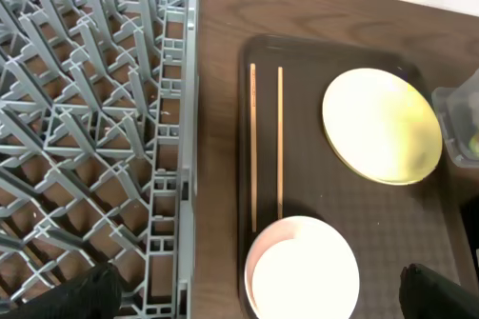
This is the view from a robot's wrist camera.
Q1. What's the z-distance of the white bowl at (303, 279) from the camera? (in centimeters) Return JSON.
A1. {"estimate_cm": 34.6}

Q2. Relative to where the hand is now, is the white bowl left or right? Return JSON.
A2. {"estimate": "right"}

